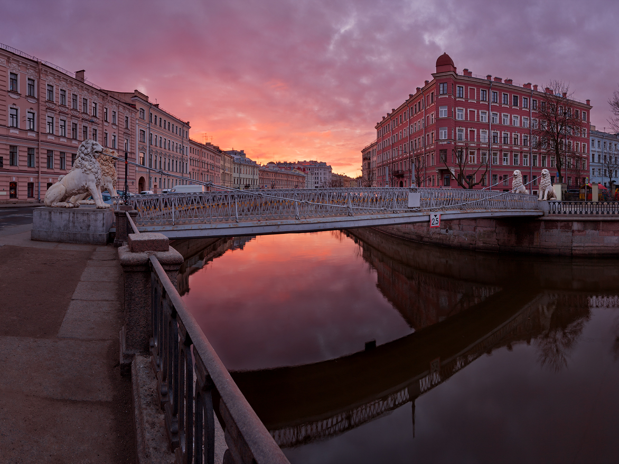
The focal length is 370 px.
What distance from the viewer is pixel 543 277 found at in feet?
59.3

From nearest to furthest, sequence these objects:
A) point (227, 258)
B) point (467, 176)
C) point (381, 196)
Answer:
1. point (381, 196)
2. point (227, 258)
3. point (467, 176)

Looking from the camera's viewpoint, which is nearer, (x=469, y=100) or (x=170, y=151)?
(x=469, y=100)

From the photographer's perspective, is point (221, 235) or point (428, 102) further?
point (428, 102)

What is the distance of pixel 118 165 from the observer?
3899cm

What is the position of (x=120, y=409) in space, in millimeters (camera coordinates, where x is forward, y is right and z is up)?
(2537, -1291, -1213)

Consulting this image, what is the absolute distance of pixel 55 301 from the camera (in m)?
4.59

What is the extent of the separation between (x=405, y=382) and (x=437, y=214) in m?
9.48

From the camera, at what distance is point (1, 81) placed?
2554 centimetres

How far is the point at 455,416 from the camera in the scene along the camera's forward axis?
24.9 feet

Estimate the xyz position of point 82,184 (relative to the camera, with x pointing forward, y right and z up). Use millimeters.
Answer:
(9930, -6070, 1271)

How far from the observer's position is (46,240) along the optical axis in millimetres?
9330

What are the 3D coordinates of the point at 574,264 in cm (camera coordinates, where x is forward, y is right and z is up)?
(2018, 1447, -176)

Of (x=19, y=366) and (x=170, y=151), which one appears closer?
(x=19, y=366)

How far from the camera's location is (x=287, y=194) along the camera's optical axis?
1224cm

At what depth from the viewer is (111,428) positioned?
92.2 inches

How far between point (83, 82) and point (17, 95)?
7328mm

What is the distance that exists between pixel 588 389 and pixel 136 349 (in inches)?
388

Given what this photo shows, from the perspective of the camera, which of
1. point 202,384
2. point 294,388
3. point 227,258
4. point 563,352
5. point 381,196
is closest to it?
point 202,384

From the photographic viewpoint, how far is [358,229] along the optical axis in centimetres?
4442

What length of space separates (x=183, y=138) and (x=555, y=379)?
57674 mm

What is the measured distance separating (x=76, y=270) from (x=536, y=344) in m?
12.0

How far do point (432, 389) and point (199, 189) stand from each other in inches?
928
